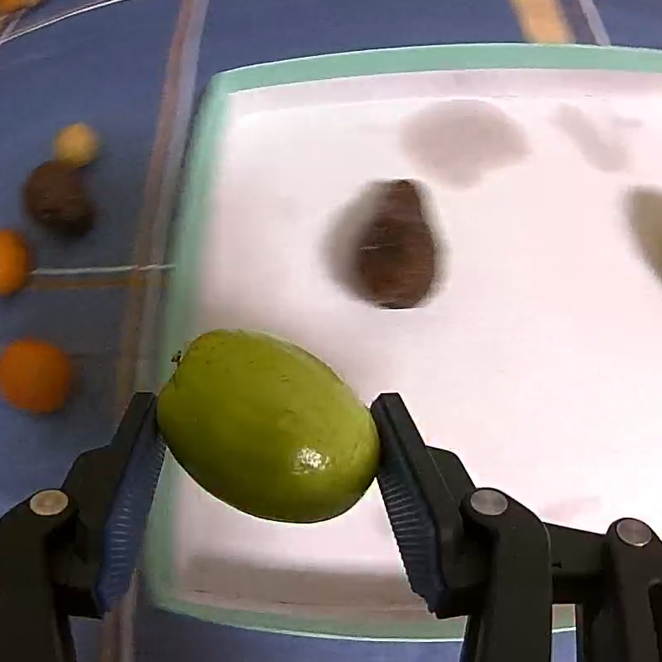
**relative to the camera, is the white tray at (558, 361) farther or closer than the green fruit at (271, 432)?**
farther

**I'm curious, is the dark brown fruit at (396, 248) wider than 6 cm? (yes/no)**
No.

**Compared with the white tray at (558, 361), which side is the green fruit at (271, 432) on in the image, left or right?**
left

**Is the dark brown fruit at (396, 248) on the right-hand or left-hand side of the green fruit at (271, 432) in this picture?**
right

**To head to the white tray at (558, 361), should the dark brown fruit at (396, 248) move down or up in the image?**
down

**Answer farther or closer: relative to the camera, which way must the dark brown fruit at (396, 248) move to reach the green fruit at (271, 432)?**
closer

